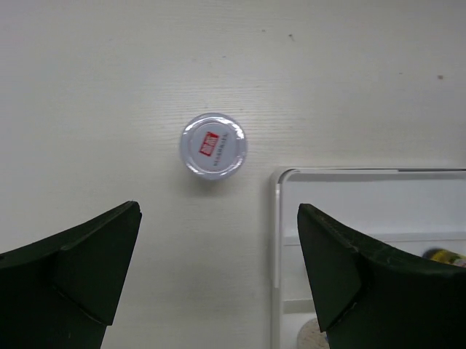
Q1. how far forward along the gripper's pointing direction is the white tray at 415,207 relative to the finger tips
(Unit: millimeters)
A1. 120

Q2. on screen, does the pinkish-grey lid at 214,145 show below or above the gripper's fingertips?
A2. above

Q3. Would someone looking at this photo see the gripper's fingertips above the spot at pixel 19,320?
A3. yes

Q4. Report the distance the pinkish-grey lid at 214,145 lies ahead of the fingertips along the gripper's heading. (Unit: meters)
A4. 0.103

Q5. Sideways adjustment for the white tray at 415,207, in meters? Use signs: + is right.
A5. 0.246

